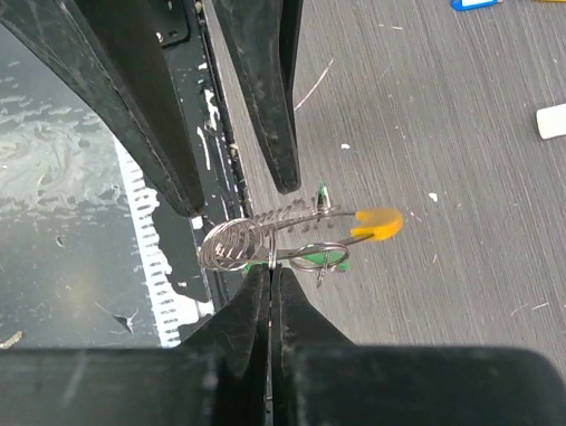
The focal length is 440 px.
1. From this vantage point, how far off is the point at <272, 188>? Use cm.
48.1 cm
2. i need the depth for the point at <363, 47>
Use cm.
47.5 cm
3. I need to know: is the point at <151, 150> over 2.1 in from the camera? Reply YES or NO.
YES
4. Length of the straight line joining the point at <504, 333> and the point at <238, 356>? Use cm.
45.3 cm
